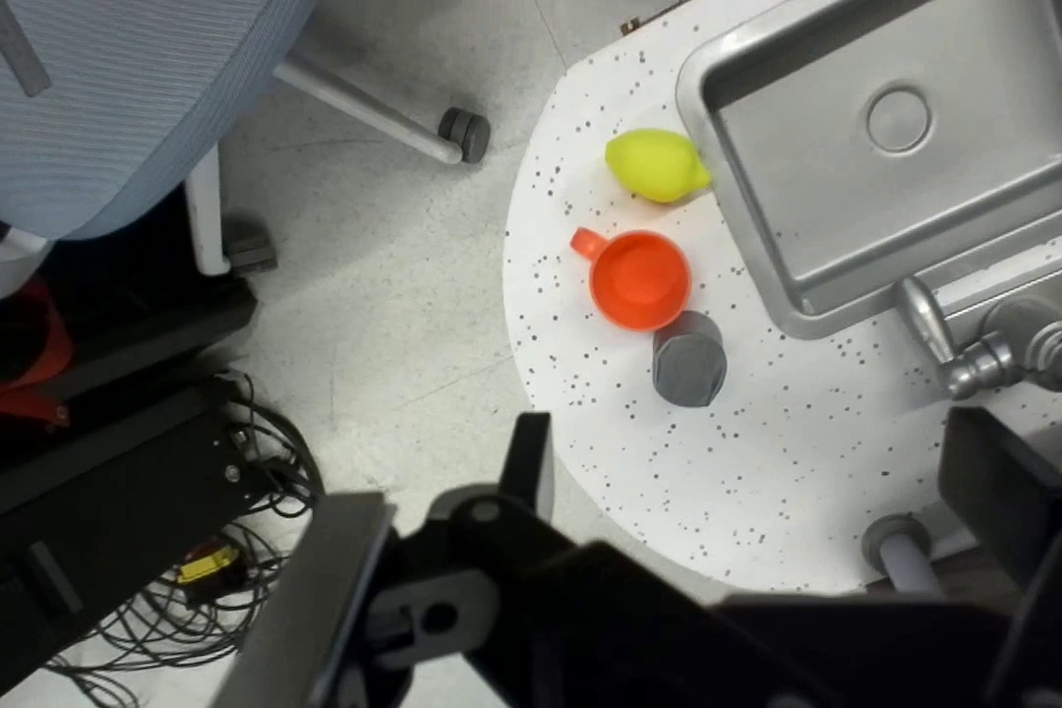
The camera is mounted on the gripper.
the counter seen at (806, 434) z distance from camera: 46.1 centimetres.
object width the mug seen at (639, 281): 5.9 centimetres.
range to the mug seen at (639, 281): 43.1 centimetres.
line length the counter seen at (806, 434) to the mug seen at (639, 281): 14.6 centimetres.
